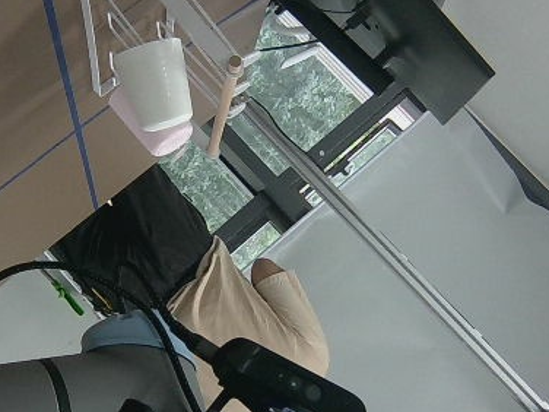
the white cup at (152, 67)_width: 0.067 meters
